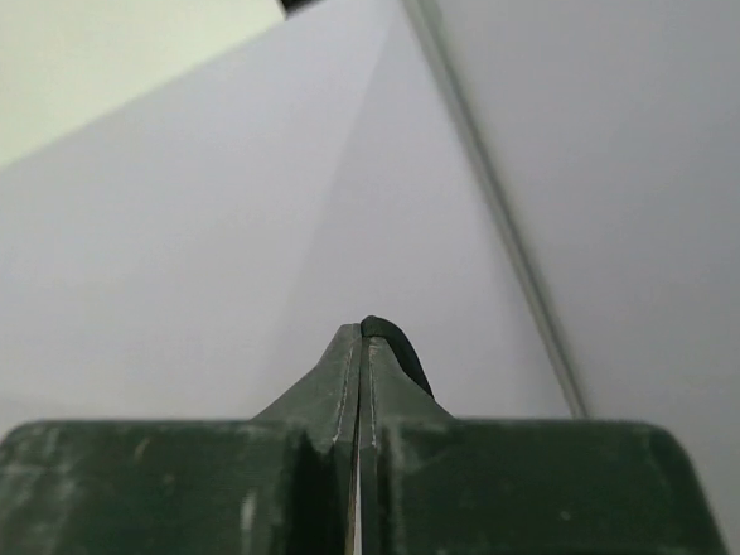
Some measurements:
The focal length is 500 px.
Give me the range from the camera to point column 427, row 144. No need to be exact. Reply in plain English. Roughly 79cm from the viewpoint.
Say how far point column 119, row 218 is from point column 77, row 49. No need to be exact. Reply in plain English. Estimated: 46cm.
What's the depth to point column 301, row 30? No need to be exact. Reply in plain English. Somewhere near 74cm.
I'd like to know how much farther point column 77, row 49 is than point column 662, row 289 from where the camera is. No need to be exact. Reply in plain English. Around 42cm, I think.
